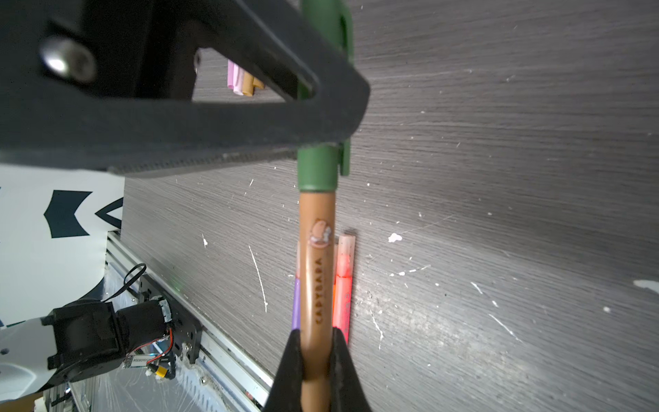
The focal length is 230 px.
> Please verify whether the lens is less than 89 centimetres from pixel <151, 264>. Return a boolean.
True
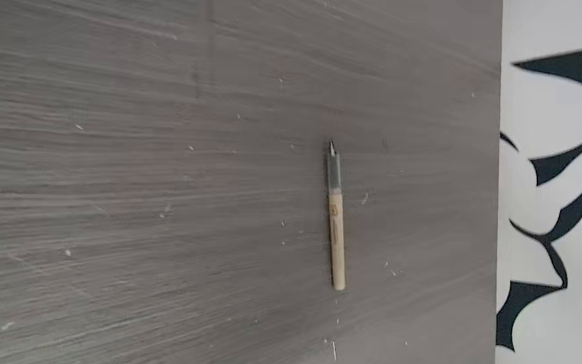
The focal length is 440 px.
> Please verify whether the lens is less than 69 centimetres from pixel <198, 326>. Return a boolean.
True
